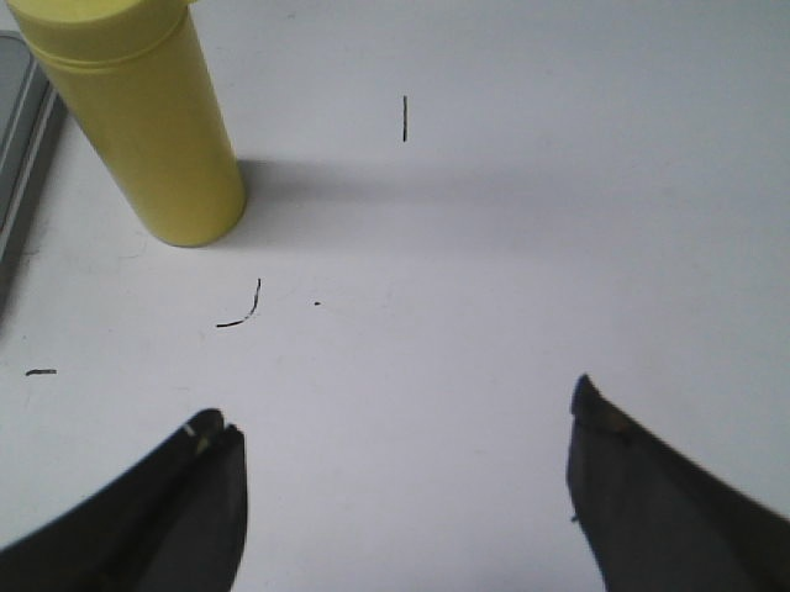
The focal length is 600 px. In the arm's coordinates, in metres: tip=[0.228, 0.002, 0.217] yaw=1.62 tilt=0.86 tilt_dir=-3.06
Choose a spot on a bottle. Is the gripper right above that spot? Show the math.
Bottle: at (125, 64)
Going straight down, the gripper lands at: (422, 546)
Error right in the picture ≈ -0.103 m
Error up in the picture ≈ 0.160 m
Picture right, in the arm's axes = (cos(yaw), sin(yaw)) = (cos(1.62), sin(1.62)) = (-0.049, 0.999)
Picture up, in the arm's axes = (-sin(yaw), cos(yaw)) = (-0.999, -0.049)
Move = error right × picture right + error up × picture up = -0.103 × (-0.049, 0.999) + 0.160 × (-0.999, -0.049) = (-0.155, -0.111) m
Goal = tip + move = (0.228, 0.002) + (-0.155, -0.111) = (0.073, -0.109) m
Length of the move = √((-0.155)² + (-0.111)²) = 0.191 m
Lined up (within 0.02 m)? 0.191 ≥ 0.02, so no
